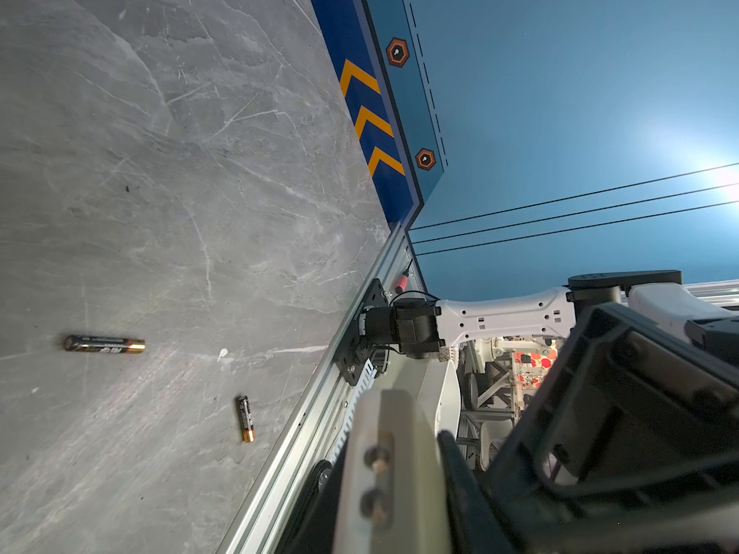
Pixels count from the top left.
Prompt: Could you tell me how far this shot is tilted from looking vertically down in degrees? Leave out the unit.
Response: 62

